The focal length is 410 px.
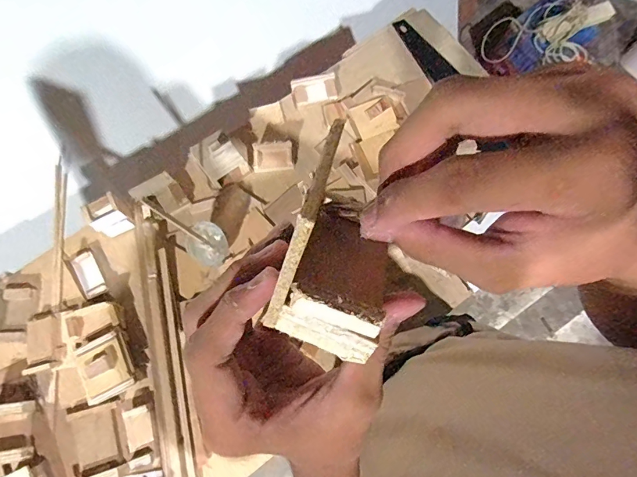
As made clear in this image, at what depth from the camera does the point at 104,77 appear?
1.062 metres

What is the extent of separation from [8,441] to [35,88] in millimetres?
822

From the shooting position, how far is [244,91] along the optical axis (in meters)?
1.241

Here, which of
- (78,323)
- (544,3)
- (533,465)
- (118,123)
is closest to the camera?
(533,465)

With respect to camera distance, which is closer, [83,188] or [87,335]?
[87,335]

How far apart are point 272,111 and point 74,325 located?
53.1 centimetres

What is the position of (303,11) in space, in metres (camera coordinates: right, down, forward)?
(-0.047, -0.682, 1.213)

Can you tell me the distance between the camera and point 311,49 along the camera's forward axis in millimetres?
1267

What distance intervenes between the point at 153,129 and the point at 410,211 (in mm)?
1210

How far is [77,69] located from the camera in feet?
3.353

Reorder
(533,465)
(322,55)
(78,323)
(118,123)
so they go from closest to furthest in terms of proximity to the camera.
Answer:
(533,465) < (78,323) < (118,123) < (322,55)

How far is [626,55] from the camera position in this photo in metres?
1.797

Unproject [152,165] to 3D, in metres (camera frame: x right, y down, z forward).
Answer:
(-0.517, -0.229, 1.249)

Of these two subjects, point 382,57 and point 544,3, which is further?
point 544,3

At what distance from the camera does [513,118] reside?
0.474 feet

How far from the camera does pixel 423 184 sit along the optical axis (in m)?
0.148

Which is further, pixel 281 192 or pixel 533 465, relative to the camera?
pixel 281 192

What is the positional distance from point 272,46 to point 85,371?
1.036 m

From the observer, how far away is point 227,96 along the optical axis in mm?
1229

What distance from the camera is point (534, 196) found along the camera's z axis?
0.136 meters

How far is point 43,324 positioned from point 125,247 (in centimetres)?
18.1

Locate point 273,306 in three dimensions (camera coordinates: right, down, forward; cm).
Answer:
(-1.8, 2.7, 16.4)

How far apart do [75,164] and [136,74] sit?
1.019 feet
